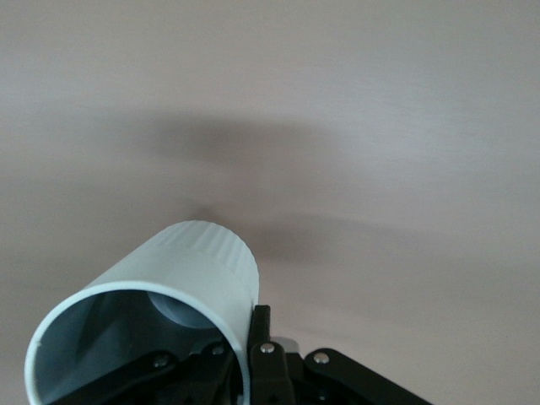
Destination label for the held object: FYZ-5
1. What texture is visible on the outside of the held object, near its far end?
Fine parallel ridges
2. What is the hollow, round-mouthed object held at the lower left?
A cup or cup-like container
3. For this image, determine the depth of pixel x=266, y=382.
0.09 metres
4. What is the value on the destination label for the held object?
The destination label is FYZ-5.
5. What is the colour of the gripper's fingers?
Black
